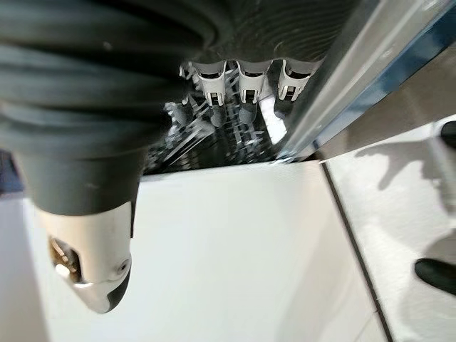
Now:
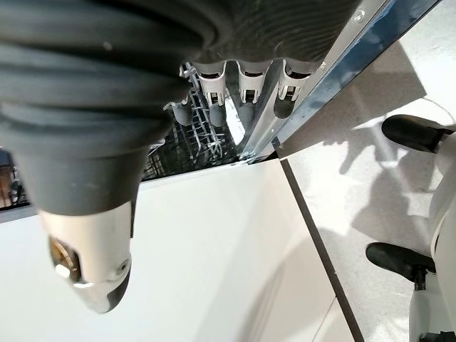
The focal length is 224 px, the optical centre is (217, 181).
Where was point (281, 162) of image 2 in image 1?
[322, 164]
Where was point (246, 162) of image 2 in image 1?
[284, 161]
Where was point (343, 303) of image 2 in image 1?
[382, 319]
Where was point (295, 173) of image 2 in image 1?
[336, 177]
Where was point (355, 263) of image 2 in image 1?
[399, 280]
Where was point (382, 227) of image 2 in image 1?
[434, 242]
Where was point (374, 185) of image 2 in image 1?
[428, 195]
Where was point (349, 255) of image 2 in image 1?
[393, 270]
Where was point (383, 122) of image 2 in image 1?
[441, 127]
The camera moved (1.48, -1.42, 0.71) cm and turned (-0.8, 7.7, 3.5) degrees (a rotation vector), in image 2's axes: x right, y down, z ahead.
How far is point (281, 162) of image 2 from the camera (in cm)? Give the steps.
In image 1: (322, 164)
Lens distortion: small
Without the rotation = (322, 164) rotated by (0.8, -7.7, -3.5) degrees = (286, 157)
Disparity in x = 286 − 281 = 5 px, too small to triangulate
Depth by eye ≈ 78.5 cm
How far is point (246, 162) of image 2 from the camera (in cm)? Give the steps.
In image 1: (284, 161)
Lens distortion: small
Without the rotation = (284, 161) rotated by (0.8, -7.7, -3.5) degrees = (251, 155)
Disparity in y = 155 − 162 = -7 px, too small to triangulate
Depth by eye ≈ 60.2 cm
